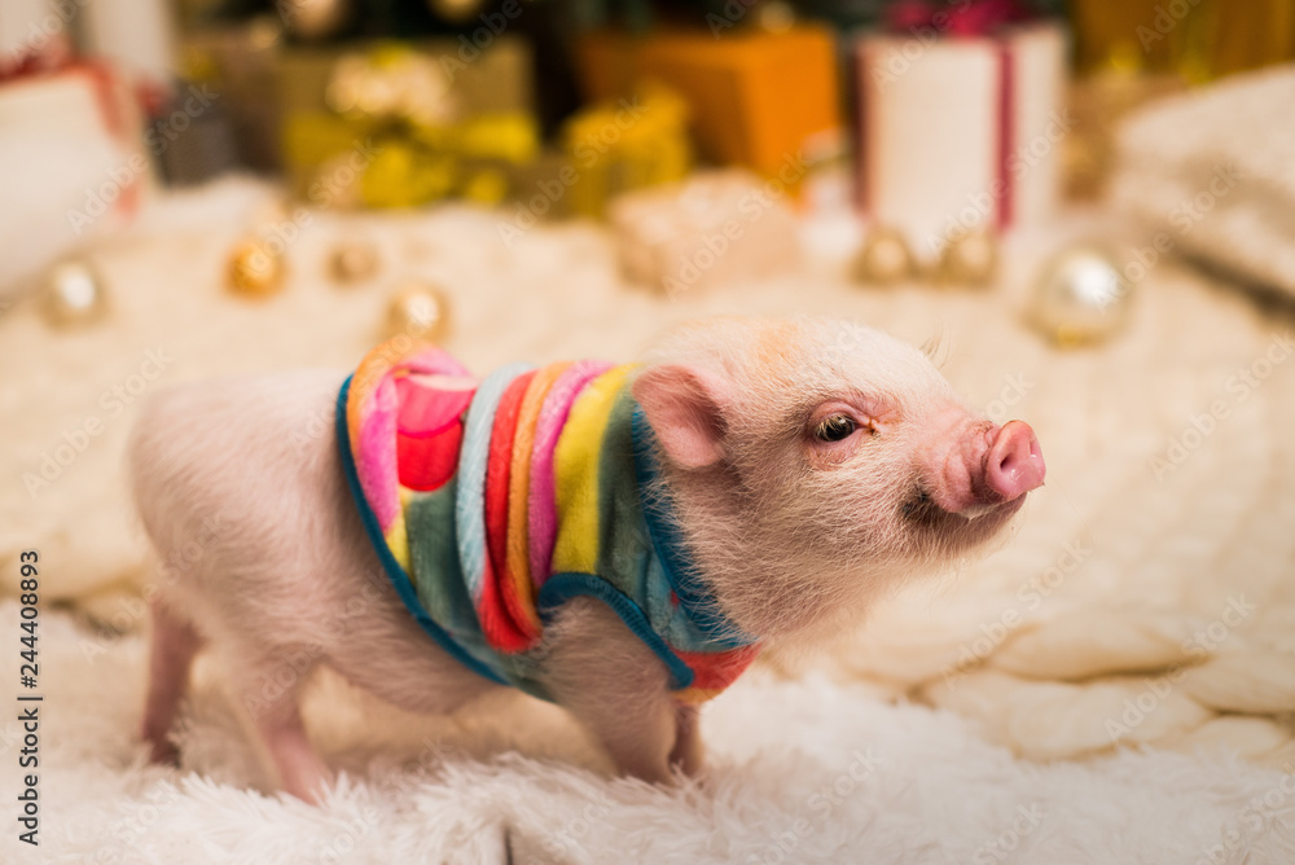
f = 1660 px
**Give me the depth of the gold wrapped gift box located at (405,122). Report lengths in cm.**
Approximately 134.9 cm.

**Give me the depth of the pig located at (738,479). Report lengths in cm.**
Approximately 70.9 cm.

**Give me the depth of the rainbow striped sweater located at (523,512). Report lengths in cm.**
Approximately 72.1 cm.

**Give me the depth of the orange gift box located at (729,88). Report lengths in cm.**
Approximately 133.2 cm.

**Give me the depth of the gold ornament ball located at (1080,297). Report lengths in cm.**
Approximately 109.0 cm.

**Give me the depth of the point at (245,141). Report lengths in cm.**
Approximately 148.2 cm.

